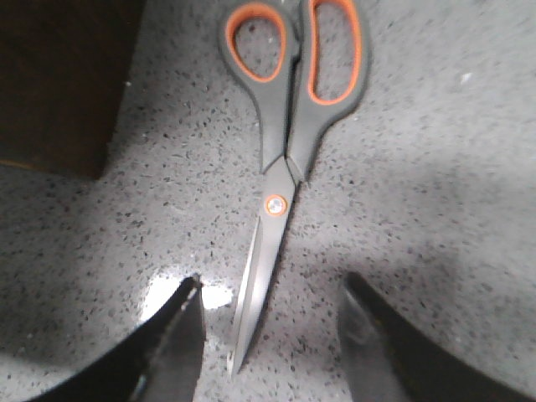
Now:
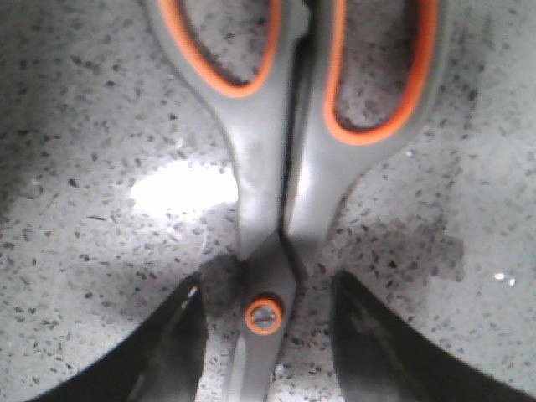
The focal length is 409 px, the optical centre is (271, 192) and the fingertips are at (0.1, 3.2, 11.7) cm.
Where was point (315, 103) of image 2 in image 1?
[302, 85]
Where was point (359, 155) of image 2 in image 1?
[327, 111]
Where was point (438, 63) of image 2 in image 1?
[364, 67]
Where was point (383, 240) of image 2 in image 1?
[345, 168]
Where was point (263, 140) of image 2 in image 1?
[275, 104]
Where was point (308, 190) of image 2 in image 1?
[300, 131]
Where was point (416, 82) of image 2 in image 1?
[354, 74]
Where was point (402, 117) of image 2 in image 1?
[348, 91]
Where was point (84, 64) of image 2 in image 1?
[181, 73]
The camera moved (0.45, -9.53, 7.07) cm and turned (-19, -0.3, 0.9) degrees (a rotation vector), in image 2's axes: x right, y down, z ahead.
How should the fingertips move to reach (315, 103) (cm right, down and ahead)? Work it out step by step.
Same point in image 1: (302, 85)
Lens distortion: small
With the camera's turn undone = (302, 85) rotated by (19, 0.3, -0.9) degrees = (306, -81)
Shift in y = -81 - 103 = -184 px
Pixels from centre = -81 - 192 = -273 px
Depth = (focal length * move down - pixels from centre * move ahead) / shift = (409 * (-9.53) - (-273) * 7.07) / (-184) = (-3897.77 - (-1930.11)) / (-184) = -1967.66 / (-184) = 10.7 cm
Right of the camera = (x - centre x) * depth / focal length = (315 - 271) * 10.7 / 409 = 1.2 cm
Down from the camera = (y - centre y) * depth / focal length = (103 - 192) * 10.7 / 409 = -2.3 cm
Offset = (right, down, depth) - fingertips = (1.2, -2.3, 10.7) - (0.1, 3.2, 11.7) = (1.1, -5.5, -1.0) cm
Would the fingertips close on that exact spot? no
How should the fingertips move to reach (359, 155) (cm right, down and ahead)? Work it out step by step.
Same point in image 1: (327, 111)
Lens distortion: small
With the camera's turn undone = (327, 111) rotated by (19, 0.3, -0.9) degrees = (334, -47)
Shift in y = -47 - 155 = -202 px
Pixels from centre = -47 - 192 = -239 px
Depth = (focal length * move down - pixels from centre * move ahead) / shift = (409 * (-9.53) - (-239) * 7.07) / (-202) = (-3897.77 - (-1689.73)) / (-202) = -2208.04 / (-202) = 10.9 cm
Right of the camera = (x - centre x) * depth / focal length = (359 - 271) * 10.9 / 409 = 2.3 cm
Down from the camera = (y - centre y) * depth / focal length = (155 - 192) * 10.9 / 409 = -1.0 cm
Offset = (right, down, depth) - fingertips = (2.3, -1.0, 10.9) - (0.1, 3.2, 11.7) = (2.2, -4.2, -0.8) cm
Would the fingertips close on that exact spot? no
